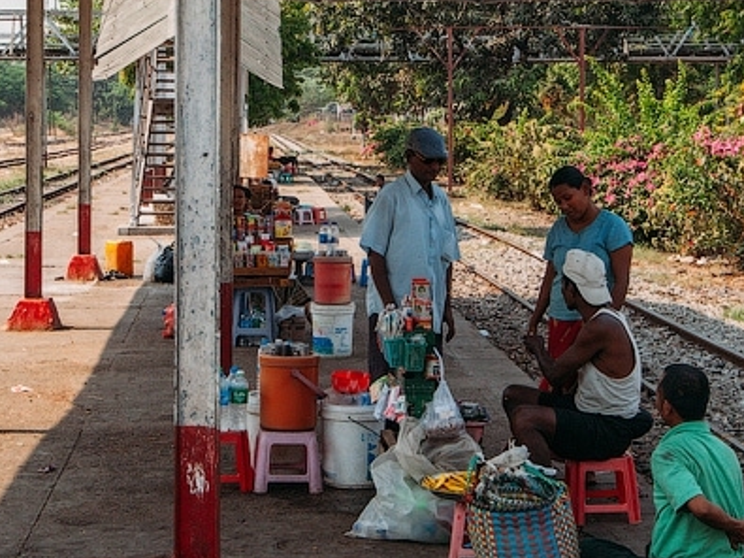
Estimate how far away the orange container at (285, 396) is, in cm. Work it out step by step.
Opposite edges: (292, 354), (292, 431)
Real span: about 37.9 cm
Span in the image = 431 - 354 = 77 px
Focal length: about 1510 px
Distance from the camera = focal length * real span / span in the image = 1510 * 37.9 / 77 = 743.2 cm
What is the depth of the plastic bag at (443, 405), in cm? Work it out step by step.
Opposite edges: (444, 377), (444, 440)
Real span: about 27.1 cm
Span in the image = 440 - 377 = 63 px
Distance from the camera = focal length * real span / span in the image = 1510 * 27.1 / 63 = 649.5 cm
